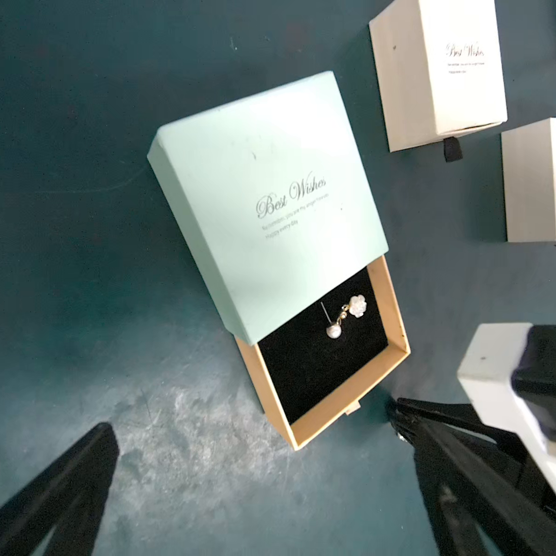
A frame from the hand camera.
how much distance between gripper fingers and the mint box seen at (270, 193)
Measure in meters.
It's 0.089 meters.

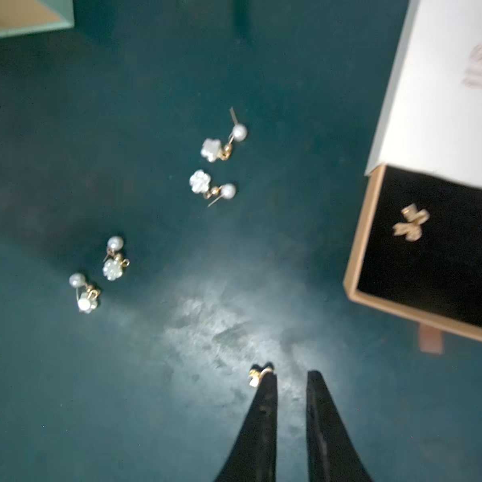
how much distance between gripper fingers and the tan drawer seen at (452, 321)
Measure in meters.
It's 0.095 meters.

